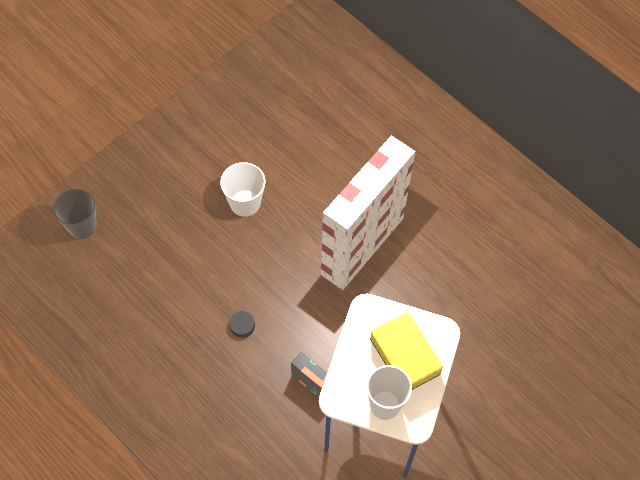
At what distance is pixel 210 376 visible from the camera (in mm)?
2016

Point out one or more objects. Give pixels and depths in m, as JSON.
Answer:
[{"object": "sponge", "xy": [406, 349], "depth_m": 1.706}, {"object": "cap", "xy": [242, 324], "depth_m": 2.043}]

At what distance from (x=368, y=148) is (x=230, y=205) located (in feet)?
1.052

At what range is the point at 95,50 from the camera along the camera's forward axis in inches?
137.13

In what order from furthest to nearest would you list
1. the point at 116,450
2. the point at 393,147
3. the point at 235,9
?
the point at 235,9, the point at 116,450, the point at 393,147

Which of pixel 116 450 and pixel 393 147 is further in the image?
pixel 116 450

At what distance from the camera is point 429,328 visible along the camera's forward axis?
1760 millimetres

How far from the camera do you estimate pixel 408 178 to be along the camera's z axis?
2005mm

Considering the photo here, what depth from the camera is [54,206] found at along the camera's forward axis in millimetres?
2075

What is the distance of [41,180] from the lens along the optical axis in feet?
10.726

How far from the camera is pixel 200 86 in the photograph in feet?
7.551

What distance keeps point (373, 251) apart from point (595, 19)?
182.0 cm

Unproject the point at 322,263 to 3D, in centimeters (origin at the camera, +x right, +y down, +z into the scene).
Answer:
(0.5, 4.5, 205.8)

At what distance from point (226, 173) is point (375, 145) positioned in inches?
13.09

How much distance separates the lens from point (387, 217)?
204.8cm

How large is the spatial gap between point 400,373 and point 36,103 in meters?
2.123

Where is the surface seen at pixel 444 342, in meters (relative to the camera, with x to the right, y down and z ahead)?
(0.202, 0.167, 1.750)

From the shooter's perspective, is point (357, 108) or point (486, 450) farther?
point (357, 108)
